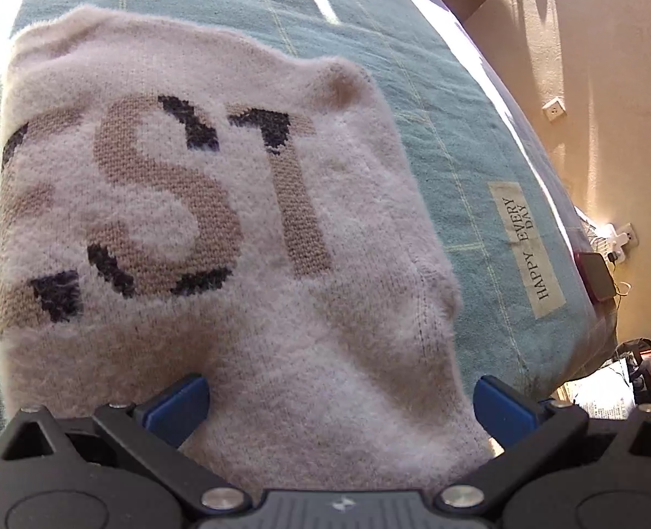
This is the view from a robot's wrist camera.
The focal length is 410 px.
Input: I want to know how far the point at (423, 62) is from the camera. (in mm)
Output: 483
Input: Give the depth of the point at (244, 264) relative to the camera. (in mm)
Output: 165
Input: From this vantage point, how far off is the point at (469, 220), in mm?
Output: 377
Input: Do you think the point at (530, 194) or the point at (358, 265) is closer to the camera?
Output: point at (358, 265)
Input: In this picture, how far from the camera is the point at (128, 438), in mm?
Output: 78
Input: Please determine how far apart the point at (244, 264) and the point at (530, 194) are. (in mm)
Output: 437
